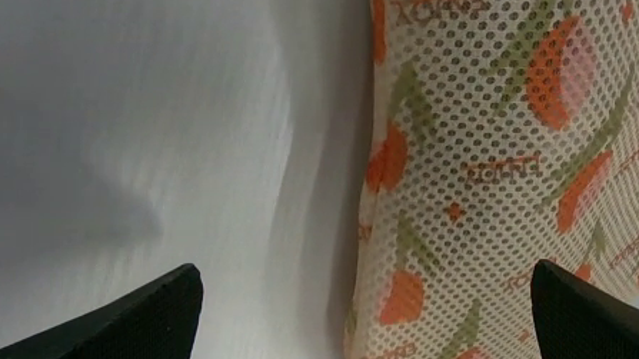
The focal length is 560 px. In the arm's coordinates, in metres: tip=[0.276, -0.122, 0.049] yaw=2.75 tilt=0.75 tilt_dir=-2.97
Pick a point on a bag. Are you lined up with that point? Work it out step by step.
Bag: at (531, 102)
Going straight down, the gripper lands at: (277, 210)
Offset right in the image ≈ 0.053 m
Offset up in the image ≈ 0.039 m
Image right, in the arm's axes = (cos(yaw), sin(yaw)) = (cos(2.75), sin(2.75)) = (-0.924, 0.382)
Image up, in the arm's axes = (-sin(yaw), cos(yaw)) = (-0.382, -0.924)
Move = offset right · image right + offset up · image up = 0.053 · (-0.924, 0.382) + 0.039 · (-0.382, -0.924) = (-0.064, -0.016) m
New position = tip + move = (0.276, -0.122) + (-0.064, -0.016) = (0.212, -0.138) m
Distance to move = √((-0.064)² + (-0.016)²) = 0.066 m
Lined up (within 0.02 m)? 0.066 ≥ 0.02, so no
